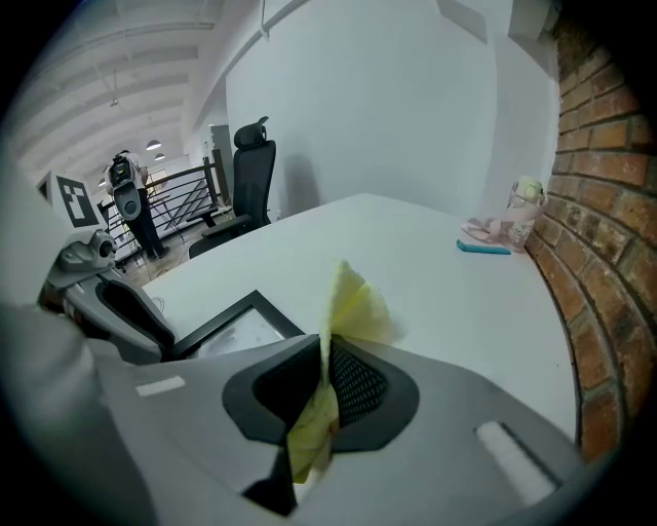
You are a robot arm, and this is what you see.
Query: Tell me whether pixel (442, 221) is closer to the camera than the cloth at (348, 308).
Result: no
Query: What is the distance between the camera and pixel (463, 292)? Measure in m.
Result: 0.166 m
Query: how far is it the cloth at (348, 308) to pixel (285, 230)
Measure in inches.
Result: 9.7 in
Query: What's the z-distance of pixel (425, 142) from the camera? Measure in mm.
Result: 429 mm
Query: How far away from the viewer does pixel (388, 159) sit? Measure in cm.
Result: 55.5 cm
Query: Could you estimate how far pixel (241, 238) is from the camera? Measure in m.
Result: 0.292 m
